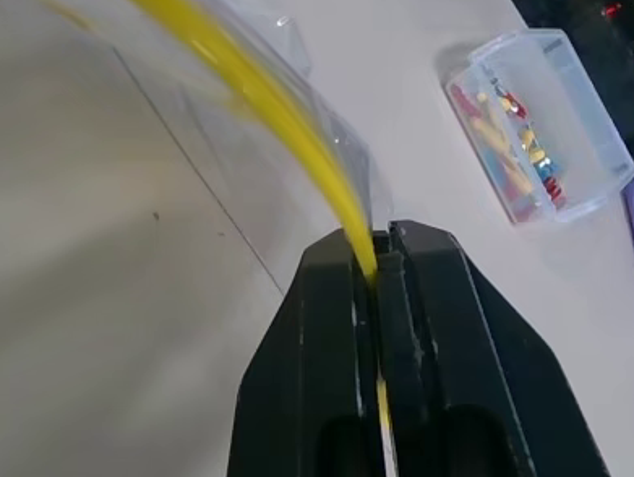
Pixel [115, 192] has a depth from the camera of 0.172 m.
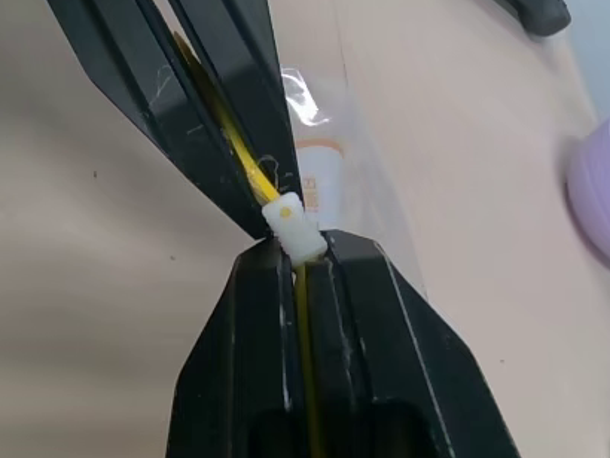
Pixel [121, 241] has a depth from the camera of 0.206 m.
